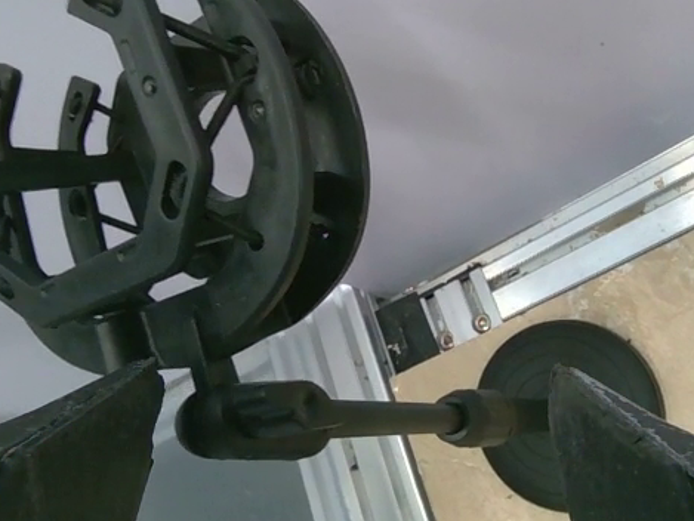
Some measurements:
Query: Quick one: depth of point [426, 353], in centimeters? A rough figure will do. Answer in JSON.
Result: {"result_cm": 44}
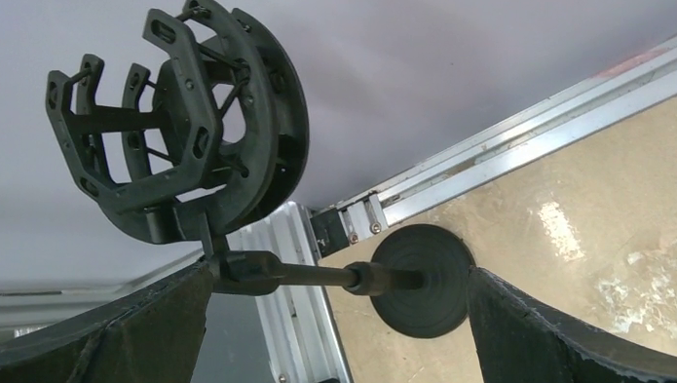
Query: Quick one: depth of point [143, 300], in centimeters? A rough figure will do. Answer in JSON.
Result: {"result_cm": 11}
